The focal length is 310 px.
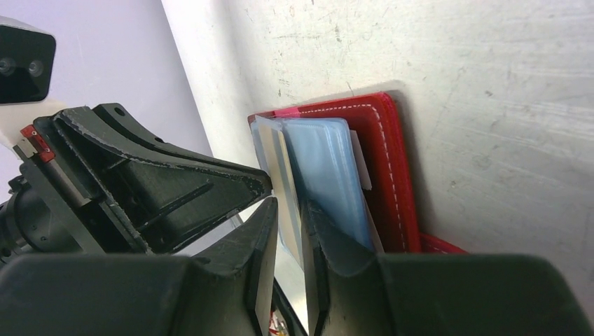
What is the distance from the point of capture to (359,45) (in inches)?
3.37

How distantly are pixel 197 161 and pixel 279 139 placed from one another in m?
0.07

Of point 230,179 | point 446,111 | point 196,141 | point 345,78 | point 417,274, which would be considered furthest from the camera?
point 196,141

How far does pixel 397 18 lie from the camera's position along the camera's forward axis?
2.76 inches

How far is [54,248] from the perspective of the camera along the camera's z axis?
0.18 m

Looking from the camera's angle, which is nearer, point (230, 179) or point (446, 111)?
point (446, 111)

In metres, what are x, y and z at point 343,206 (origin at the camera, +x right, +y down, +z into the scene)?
(0.018, 0.014, 0.109)

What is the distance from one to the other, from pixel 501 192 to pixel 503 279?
0.120ft

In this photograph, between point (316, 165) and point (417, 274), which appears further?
point (316, 165)

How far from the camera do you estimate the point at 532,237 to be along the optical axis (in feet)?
0.19

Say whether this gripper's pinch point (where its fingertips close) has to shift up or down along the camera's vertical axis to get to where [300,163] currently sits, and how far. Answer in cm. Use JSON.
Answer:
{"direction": "up", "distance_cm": 2.0}

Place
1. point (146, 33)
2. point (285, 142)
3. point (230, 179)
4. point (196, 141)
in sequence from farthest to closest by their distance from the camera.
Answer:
point (196, 141)
point (146, 33)
point (230, 179)
point (285, 142)

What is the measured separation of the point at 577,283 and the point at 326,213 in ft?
0.27

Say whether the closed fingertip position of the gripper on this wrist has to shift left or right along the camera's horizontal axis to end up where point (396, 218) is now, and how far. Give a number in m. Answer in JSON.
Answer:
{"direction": "right", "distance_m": 0.034}

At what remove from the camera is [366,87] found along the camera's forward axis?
0.09m

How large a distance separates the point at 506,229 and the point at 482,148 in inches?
0.70

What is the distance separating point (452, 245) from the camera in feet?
0.26

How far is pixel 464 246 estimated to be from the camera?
76 millimetres

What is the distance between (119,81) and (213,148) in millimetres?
216

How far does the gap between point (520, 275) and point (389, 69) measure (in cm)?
6.0

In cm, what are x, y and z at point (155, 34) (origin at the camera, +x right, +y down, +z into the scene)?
(-26.2, -25.1, 56.9)

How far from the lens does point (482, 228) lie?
6.9 cm

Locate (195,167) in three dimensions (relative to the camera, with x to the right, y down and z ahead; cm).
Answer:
(-5.9, 0.0, 18.2)

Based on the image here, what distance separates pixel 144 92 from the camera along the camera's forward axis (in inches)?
23.38

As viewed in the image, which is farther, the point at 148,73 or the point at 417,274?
the point at 148,73

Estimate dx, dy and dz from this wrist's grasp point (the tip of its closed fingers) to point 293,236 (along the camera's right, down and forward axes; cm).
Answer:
(0.2, 2.3, 3.2)

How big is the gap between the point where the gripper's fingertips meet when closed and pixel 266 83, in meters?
0.07
